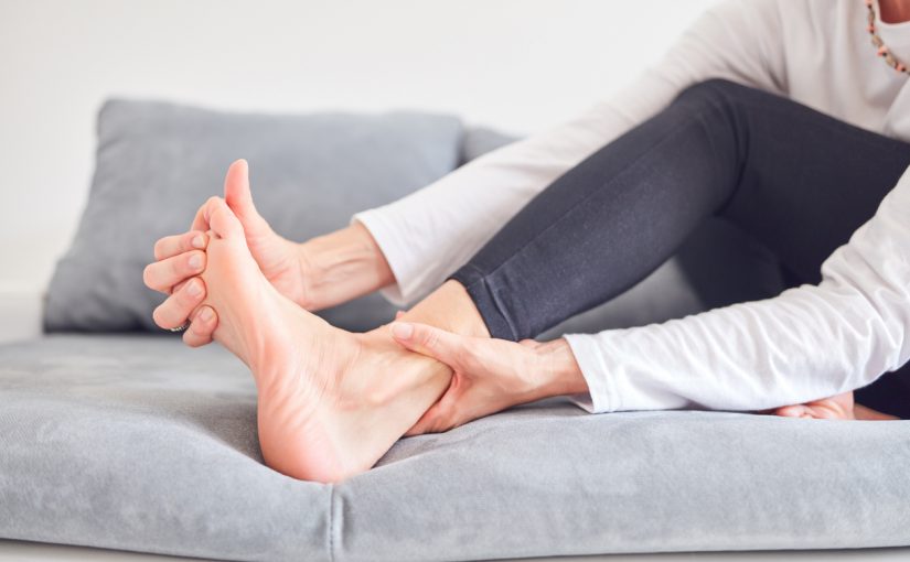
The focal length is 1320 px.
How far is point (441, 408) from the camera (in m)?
1.000
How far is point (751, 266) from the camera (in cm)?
135.0
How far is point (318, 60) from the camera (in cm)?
179.6
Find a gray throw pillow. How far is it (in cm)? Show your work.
Position in the image: (196, 166)
Opposite edges: (61, 259), (461, 130)
Apparent size = √((461 - 61)² + (259 - 130)²) = 420 px
True size ≈ 46.0 cm
Depth = focal length × true size / apparent size = 1320 × 46.0 / 420 = 144.6 cm
